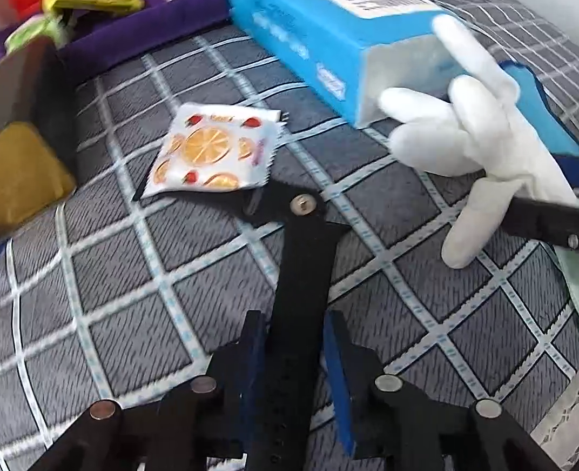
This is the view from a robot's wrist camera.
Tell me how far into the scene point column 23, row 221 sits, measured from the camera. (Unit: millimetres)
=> About 150mm from the camera.
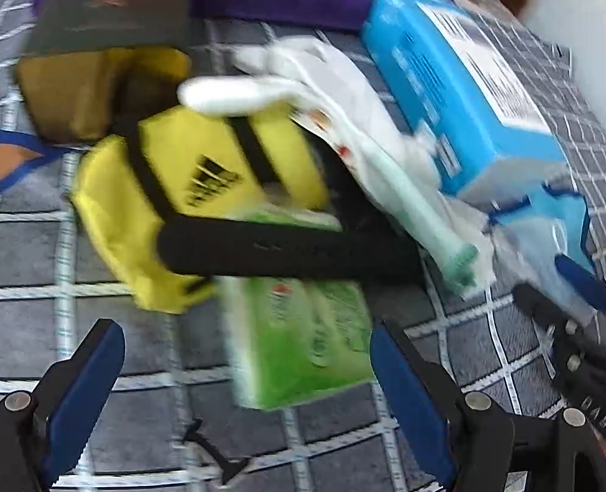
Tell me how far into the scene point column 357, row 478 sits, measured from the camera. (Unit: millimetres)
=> About 138mm from the camera.
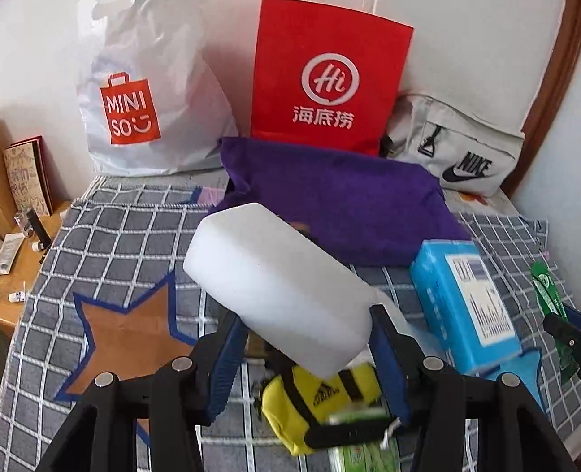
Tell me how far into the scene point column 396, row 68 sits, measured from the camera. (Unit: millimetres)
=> About 343mm from the camera.
